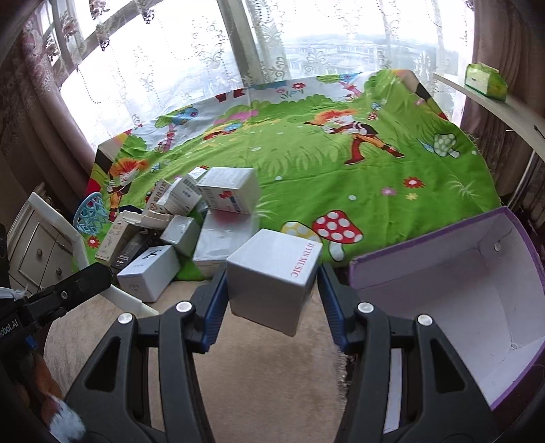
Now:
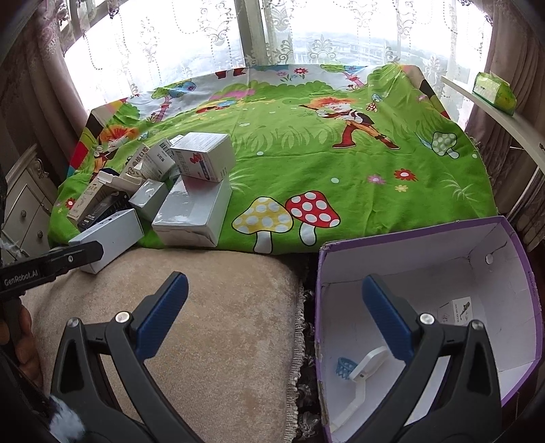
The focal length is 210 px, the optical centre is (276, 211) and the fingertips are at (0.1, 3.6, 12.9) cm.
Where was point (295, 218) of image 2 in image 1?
[323, 238]
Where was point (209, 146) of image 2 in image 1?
[237, 182]
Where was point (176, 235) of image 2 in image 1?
[216, 267]
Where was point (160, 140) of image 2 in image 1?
[176, 173]
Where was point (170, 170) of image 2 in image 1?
[197, 205]
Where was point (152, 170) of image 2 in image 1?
[178, 206]
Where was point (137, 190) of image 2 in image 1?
[166, 226]
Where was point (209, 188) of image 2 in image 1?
[242, 220]
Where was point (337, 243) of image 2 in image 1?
[363, 256]
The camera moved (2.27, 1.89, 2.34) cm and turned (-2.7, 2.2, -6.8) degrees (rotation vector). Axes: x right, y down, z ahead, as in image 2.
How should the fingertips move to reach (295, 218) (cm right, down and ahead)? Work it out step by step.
Same point in image 1: (323, 238)
Lens distortion: too large to triangulate
Depth by eye ~ 22.2 cm
Right of the camera = (x - centre x) * depth / focal length = (295 - 276) * 22.2 / 210 = 2.0 cm
Down from the camera = (y - centre y) * depth / focal length = (218 - 211) * 22.2 / 210 = 0.7 cm
From the fingertips = (right, down, depth) - fingertips = (2.0, 0.7, 22.2) - (0.1, 3.6, 12.9) = (1.9, -2.9, 9.3) cm
Would the fingertips close on that exact spot? no
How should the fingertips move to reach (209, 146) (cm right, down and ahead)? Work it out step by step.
Same point in image 1: (237, 182)
Lens distortion: too large to triangulate
Depth by eye ~ 20.0 cm
Right of the camera ~ -6.9 cm
Down from the camera ~ -6.7 cm
From the fingertips = (right, down, depth) - fingertips = (-6.9, -6.7, 20.0) - (0.1, 3.6, 12.9) = (-7.0, -10.3, 7.1) cm
Would the fingertips close on that exact spot? no
